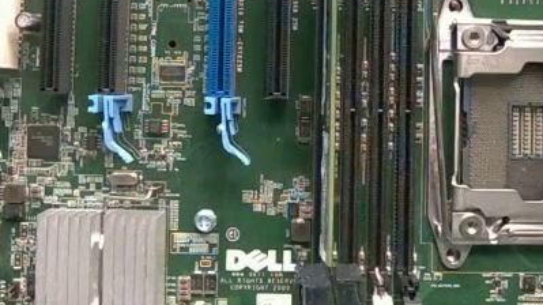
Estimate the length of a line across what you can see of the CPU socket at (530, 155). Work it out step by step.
True span ≈ 8.4 cm
Edge pixels: (530, 21), (530, 244)
Apparent span = 244 - 21 = 223 px
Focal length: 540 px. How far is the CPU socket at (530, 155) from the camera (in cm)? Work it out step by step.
Distance = focal length × true span / apparent span = 540 × 8.4 / 223 = 20.3 cm
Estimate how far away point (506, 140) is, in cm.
20.2
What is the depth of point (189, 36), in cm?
20.3
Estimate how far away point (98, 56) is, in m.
0.200
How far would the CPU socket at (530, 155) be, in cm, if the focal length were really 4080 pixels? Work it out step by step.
Distance = focal length × true span / apparent span = 4080 × 8.4 / 223 = 153.7 cm
